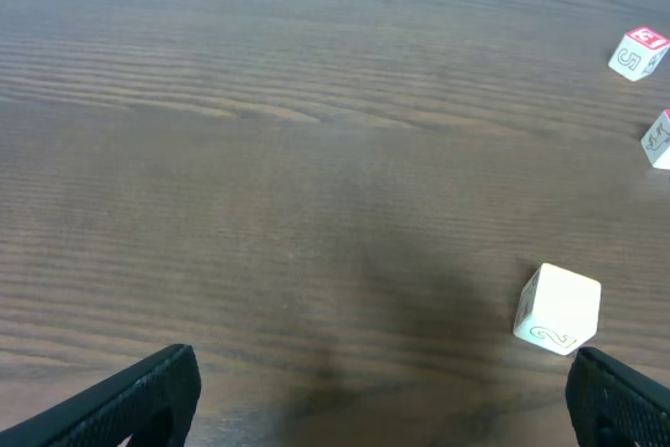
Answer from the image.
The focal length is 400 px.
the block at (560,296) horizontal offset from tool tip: right 8.5 cm
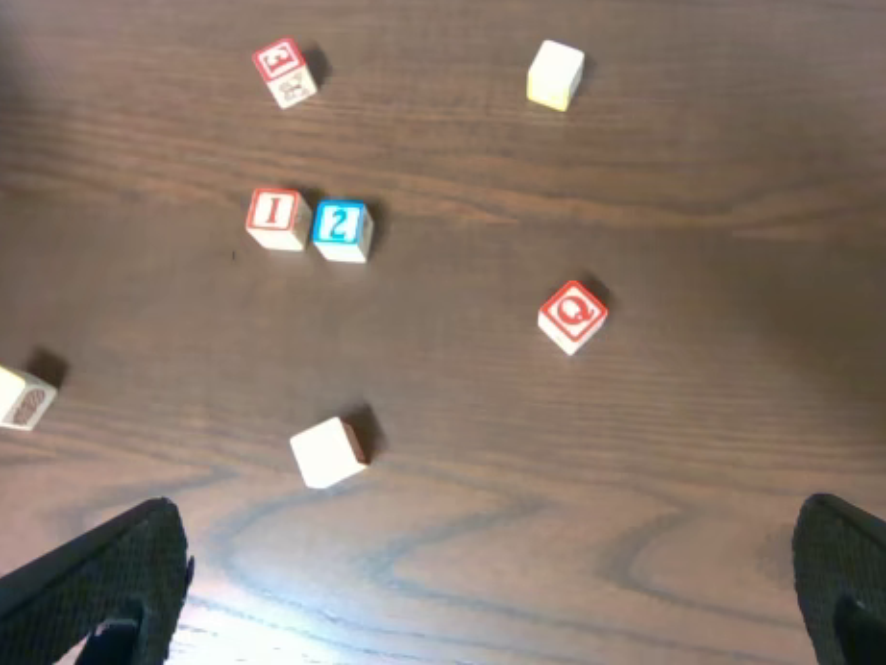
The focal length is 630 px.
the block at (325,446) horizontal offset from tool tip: left 9.0 cm
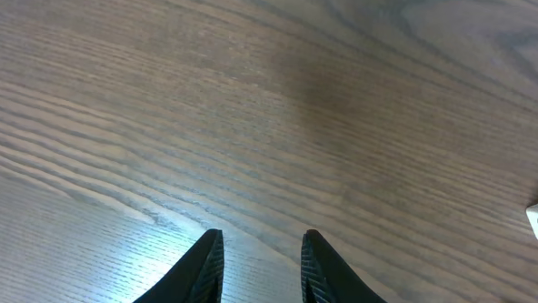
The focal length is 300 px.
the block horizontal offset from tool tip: right 23.9 cm
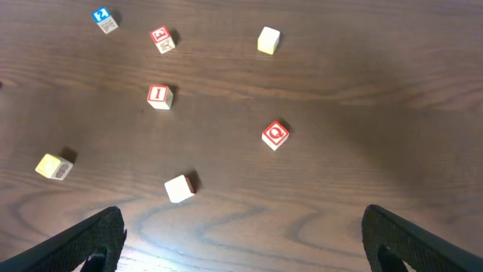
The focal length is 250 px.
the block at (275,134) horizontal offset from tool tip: right 5.4 cm
